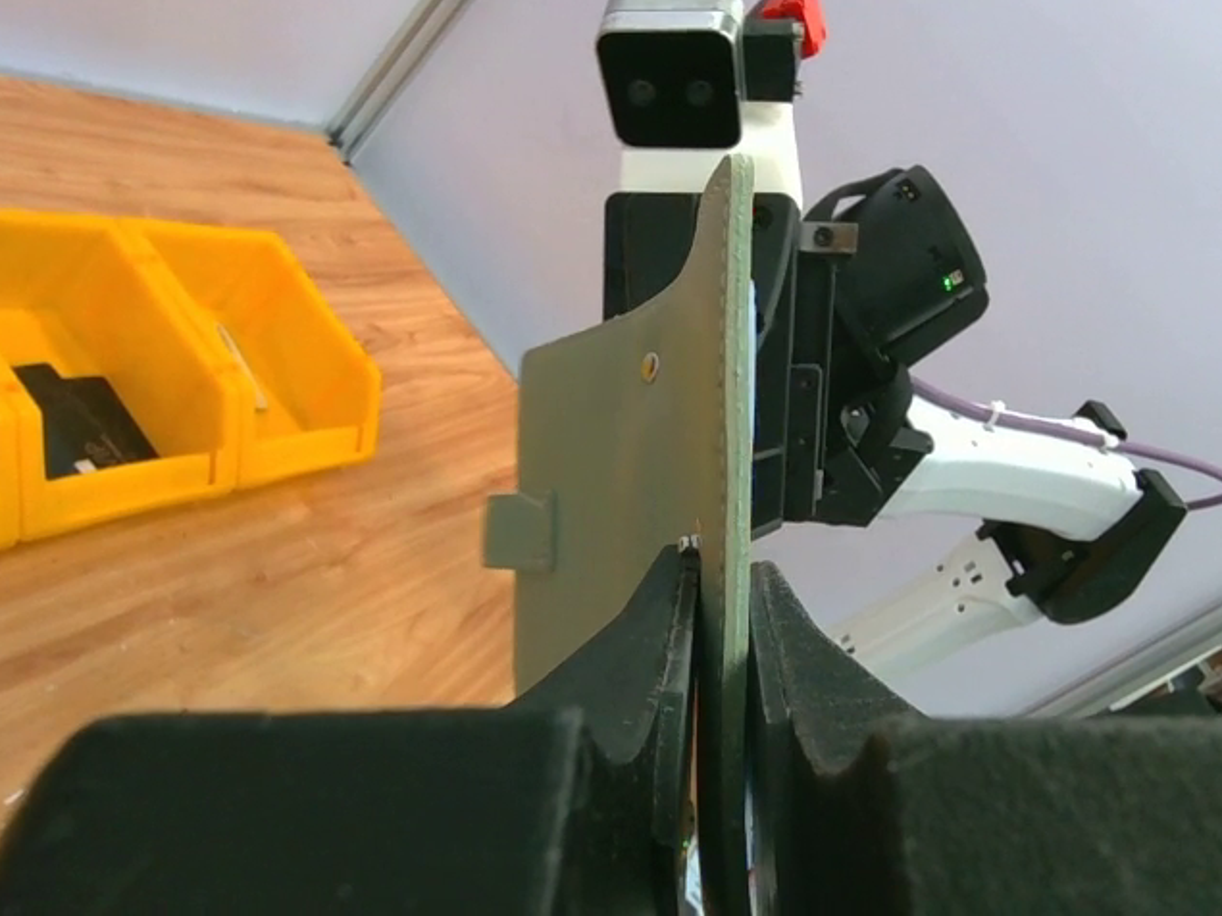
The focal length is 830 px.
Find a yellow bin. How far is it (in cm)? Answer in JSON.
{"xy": [41, 281], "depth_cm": 50.2}
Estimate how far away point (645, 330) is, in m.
0.15
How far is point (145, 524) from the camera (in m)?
0.49
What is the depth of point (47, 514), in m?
0.41
